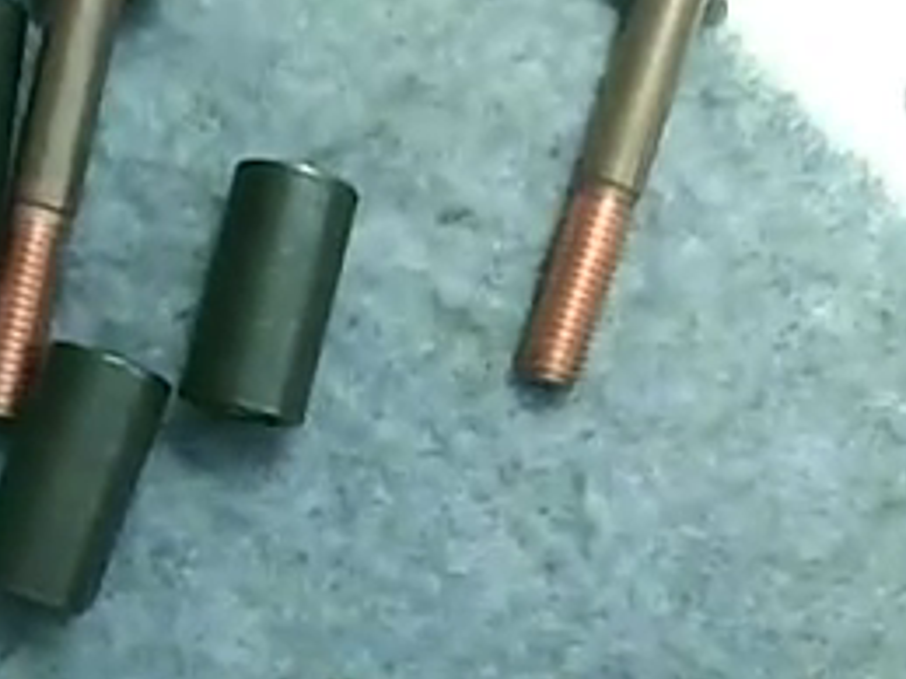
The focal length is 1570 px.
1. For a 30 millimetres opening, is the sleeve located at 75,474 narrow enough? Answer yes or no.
yes
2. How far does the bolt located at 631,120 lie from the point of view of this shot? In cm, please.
22.2 centimetres
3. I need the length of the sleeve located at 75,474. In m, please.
0.034 metres
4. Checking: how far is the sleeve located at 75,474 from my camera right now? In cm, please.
20.6 centimetres
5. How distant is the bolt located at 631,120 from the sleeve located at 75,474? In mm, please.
92 millimetres
